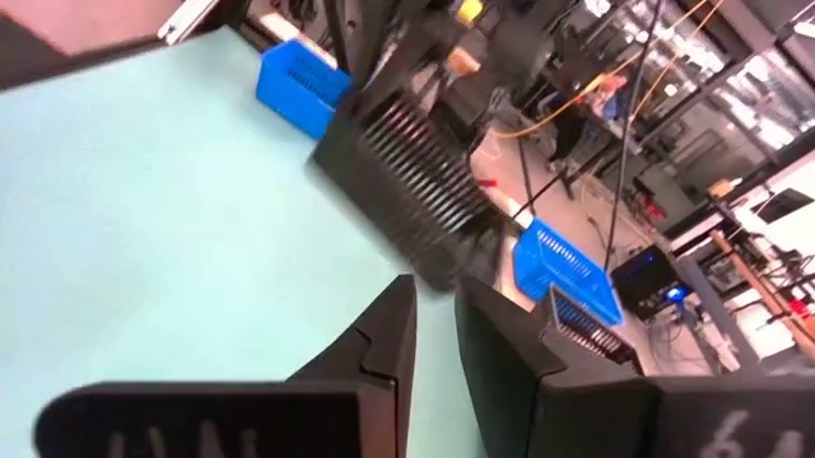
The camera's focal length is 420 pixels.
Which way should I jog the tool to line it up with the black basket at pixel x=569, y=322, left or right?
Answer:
right
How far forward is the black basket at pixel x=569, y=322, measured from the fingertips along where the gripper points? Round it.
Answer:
approx. 13 inches
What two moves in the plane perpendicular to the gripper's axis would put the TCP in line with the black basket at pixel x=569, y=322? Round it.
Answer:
7 inches right, 9 inches down
